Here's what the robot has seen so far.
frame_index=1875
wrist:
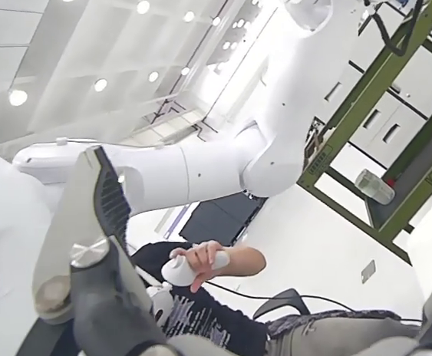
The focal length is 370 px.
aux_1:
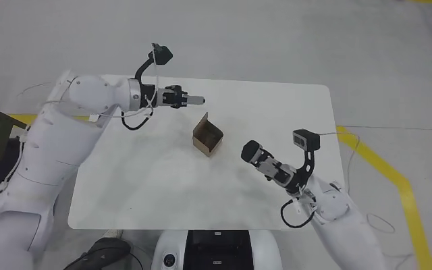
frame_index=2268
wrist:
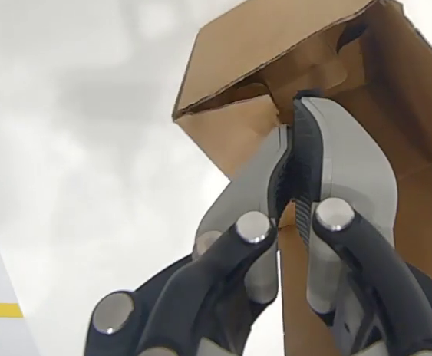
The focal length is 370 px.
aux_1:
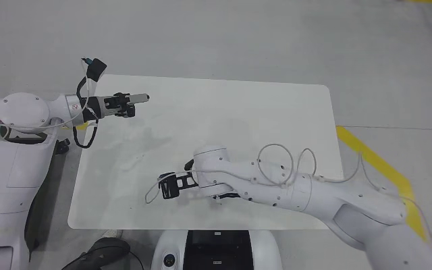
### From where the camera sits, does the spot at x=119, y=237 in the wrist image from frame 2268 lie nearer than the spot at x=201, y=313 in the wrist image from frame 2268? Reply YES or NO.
NO

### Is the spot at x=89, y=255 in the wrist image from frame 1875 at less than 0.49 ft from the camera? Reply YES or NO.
YES

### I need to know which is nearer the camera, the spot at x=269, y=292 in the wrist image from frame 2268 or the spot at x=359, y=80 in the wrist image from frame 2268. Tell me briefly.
The spot at x=269, y=292 in the wrist image from frame 2268 is nearer.

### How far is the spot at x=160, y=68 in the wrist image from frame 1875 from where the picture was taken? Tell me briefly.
That's 22.0 ft.

